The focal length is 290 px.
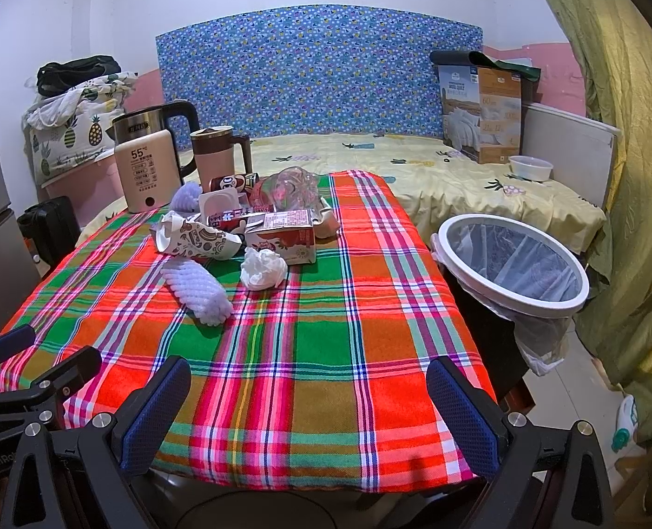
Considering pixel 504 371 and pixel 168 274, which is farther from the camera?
pixel 504 371

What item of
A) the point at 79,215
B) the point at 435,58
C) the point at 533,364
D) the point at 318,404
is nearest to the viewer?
the point at 318,404

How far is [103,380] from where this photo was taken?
170 mm

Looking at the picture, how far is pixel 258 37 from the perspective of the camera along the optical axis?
1178mm

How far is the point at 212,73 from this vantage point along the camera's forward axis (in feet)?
4.165

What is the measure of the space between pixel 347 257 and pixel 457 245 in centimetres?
21.3

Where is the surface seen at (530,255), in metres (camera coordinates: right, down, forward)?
(0.351, -0.020, 0.400)

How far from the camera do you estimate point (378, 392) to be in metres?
0.180

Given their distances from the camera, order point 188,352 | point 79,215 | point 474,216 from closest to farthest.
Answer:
point 188,352, point 474,216, point 79,215

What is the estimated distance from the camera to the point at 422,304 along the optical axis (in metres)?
0.255

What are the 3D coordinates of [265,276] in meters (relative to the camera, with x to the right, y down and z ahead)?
(-0.056, 0.011, 0.259)

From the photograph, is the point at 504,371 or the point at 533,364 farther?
the point at 504,371

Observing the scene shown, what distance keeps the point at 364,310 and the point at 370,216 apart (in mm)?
201

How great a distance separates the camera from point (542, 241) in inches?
14.84

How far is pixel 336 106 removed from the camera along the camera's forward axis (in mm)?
1432

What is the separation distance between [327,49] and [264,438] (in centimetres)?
169.6

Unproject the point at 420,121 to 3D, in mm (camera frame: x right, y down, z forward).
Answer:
(570, -848, 1478)

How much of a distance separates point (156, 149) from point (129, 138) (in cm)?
6.6

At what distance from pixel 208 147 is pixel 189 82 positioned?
1290 mm

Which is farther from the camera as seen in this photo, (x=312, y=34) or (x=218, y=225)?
(x=312, y=34)

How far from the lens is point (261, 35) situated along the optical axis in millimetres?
1176

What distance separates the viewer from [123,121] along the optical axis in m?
0.409

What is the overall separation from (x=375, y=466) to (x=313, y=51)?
170.7cm
